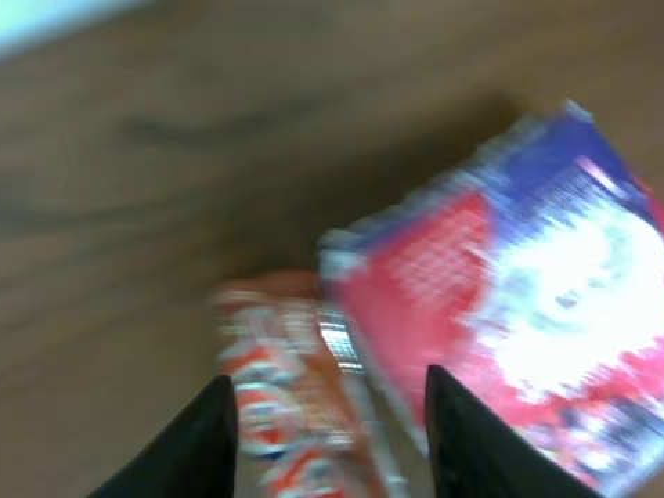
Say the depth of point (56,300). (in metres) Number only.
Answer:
0.194
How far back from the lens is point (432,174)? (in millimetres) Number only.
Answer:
233
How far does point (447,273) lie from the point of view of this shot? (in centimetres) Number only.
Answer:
16.0
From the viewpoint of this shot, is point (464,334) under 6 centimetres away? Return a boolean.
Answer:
false
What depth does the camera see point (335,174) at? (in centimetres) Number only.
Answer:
22.6
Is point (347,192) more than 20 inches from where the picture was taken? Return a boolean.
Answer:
false
